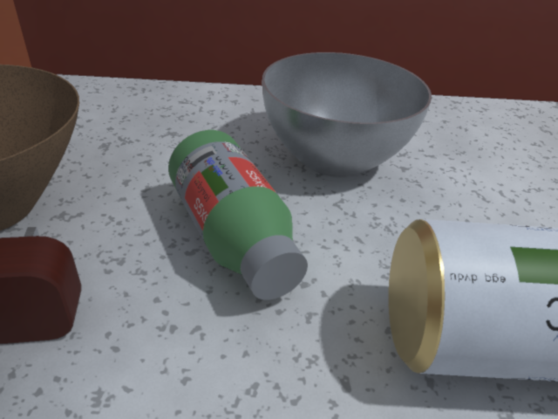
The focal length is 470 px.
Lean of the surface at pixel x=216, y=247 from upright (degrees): 5
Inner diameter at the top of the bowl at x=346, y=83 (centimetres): 11.0
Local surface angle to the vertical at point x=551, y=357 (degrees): 9
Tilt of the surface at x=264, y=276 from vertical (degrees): 0
